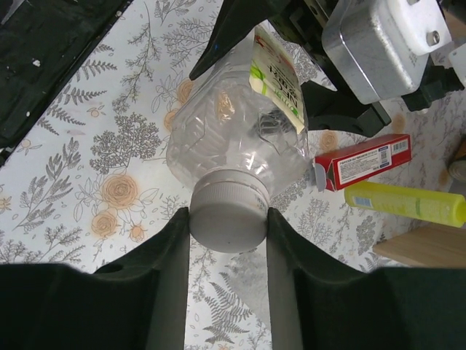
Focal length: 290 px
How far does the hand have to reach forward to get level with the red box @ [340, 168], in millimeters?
208 millimeters

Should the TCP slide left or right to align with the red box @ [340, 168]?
Right

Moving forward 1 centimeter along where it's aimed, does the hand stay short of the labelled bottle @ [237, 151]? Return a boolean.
True

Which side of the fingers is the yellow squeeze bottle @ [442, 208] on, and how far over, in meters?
0.265 meters right

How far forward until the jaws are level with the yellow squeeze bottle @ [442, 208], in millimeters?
121 millimeters

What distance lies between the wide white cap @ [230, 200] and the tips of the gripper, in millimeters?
20 millimeters

